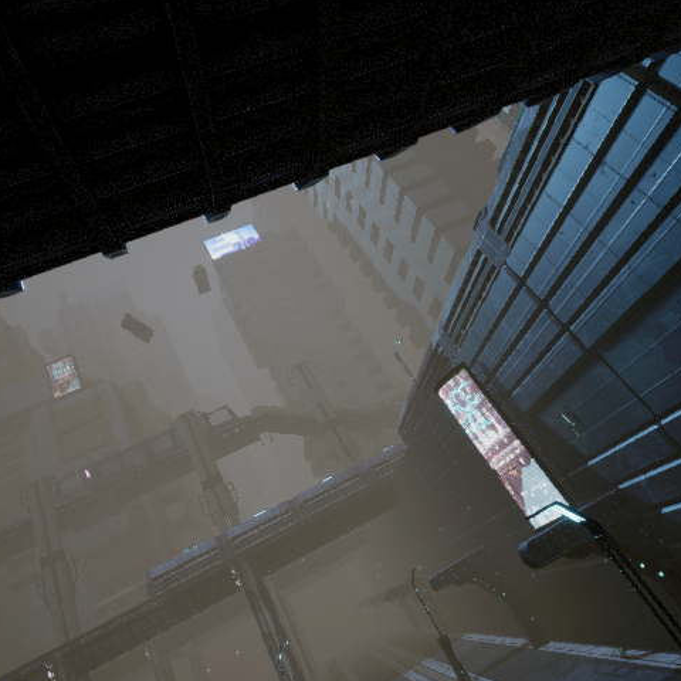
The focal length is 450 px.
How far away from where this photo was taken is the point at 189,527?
6200cm

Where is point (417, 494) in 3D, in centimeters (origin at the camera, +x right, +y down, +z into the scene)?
(522, 1065, 3119)

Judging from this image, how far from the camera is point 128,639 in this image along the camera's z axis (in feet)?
95.4

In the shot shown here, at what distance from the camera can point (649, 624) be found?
51.1 feet

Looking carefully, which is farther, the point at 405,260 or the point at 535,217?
the point at 405,260

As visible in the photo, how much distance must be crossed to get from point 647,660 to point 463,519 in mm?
11470

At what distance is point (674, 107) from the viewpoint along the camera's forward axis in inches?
361

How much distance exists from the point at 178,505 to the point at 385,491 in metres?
36.8

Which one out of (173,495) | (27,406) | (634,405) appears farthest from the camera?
(27,406)

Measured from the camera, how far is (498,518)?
21834 millimetres

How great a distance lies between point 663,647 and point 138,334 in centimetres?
5066

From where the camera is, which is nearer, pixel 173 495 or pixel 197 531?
pixel 173 495

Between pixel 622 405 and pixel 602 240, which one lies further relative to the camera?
pixel 622 405

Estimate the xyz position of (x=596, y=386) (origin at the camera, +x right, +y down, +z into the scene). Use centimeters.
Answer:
(728, 137, 1366)

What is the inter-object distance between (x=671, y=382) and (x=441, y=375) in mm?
11049

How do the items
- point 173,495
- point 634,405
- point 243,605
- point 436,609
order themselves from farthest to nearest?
point 173,495 > point 243,605 > point 436,609 > point 634,405

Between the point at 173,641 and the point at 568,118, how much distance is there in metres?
55.4

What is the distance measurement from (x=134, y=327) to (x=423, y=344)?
110 ft

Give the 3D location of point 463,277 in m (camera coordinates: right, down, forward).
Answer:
(4.57, -2.33, 17.85)

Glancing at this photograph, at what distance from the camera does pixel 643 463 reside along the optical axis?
42.4 ft

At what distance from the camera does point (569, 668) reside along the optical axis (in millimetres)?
17824

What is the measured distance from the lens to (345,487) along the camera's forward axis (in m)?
35.0

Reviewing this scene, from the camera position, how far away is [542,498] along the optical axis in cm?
1790
